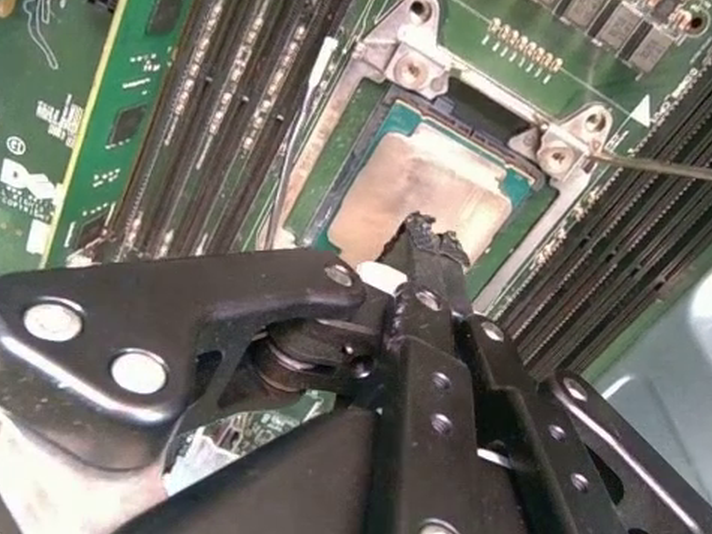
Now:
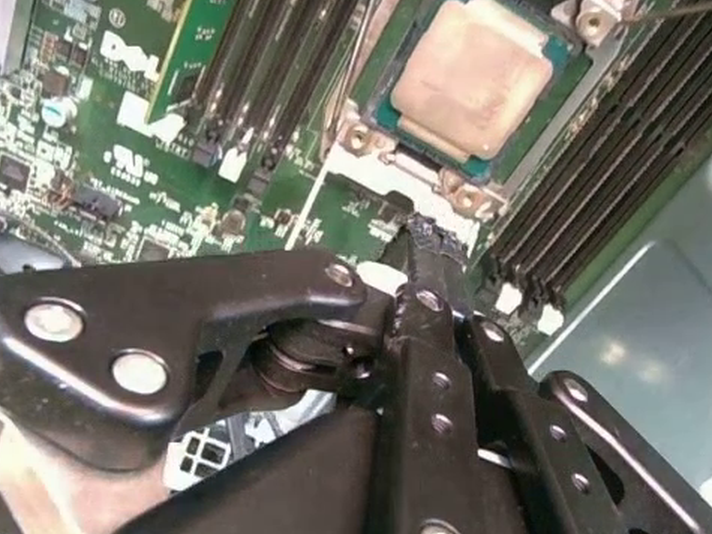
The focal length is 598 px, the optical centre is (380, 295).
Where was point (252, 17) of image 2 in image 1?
[168, 145]
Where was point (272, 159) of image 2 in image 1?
hidden
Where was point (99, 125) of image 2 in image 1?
[7, 252]
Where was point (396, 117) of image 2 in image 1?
[336, 251]
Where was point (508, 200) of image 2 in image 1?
hidden
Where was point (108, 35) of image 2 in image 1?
[8, 162]
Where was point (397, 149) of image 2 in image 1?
hidden
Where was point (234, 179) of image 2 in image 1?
hidden
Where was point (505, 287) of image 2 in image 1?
hidden
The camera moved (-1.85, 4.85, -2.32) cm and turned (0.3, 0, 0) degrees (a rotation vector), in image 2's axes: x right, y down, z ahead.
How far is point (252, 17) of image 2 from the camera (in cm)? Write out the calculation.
In image 1: (168, 145)
Lens distortion: small
Corrected for the turn = (168, 145) rotated by (-0.3, 0, 0) degrees = (168, 148)
Shift in y = 148 − 17 = 131 px
Pixels from centre = 148 − 295 = -147 px
Depth = (focal length × move down − pixels from centre × move ahead) ÷ shift = (598 × 4.85 − (-147) × (-2.32)) ÷ 131 = (2900.3 − 341.04) ÷ 131 = 2559.26 ÷ 131 = 19.5 cm
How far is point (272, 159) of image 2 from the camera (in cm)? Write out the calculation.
In image 1: hidden, so can't triangulate
Depth ≈ 20.7 cm
